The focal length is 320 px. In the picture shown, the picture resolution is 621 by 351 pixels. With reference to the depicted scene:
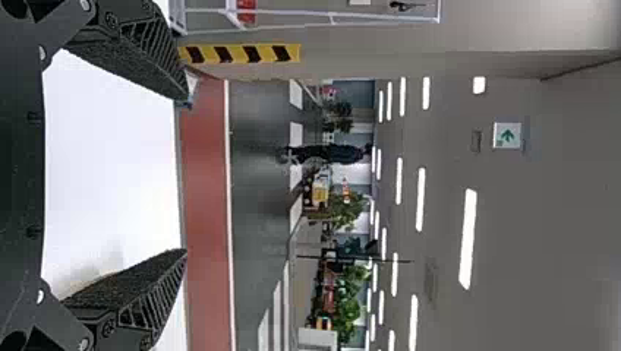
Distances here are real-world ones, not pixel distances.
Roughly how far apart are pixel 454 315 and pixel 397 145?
552.4 cm

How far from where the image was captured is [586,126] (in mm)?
2122

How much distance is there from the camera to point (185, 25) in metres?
1.976

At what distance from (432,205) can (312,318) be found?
614.9 centimetres

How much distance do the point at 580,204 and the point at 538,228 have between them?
524 millimetres

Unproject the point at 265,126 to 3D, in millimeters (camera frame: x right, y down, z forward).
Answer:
(-653, -697, 4629)

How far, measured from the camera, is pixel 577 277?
7.158ft

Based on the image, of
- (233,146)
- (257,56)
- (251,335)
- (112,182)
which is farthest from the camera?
(251,335)

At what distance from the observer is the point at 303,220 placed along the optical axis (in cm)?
861.1

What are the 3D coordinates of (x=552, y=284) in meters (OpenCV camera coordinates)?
(1.872, 0.854, 2.425)

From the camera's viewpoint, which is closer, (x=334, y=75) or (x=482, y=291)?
(x=334, y=75)

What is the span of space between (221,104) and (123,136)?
264.8 centimetres

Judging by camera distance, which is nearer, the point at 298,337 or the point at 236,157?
the point at 236,157

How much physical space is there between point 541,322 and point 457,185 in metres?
2.157

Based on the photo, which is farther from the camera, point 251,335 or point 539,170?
point 251,335

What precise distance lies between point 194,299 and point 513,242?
2883 millimetres

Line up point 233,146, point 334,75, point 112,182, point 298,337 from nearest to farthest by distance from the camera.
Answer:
1. point 112,182
2. point 334,75
3. point 233,146
4. point 298,337

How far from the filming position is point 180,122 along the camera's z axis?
7.097 ft

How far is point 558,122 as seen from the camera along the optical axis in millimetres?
2388

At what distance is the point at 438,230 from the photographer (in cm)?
527.9

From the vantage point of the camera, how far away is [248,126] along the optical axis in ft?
12.405

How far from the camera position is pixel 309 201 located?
9.344 m

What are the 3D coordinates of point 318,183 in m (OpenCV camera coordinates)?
(0.229, 0.271, 9.261)
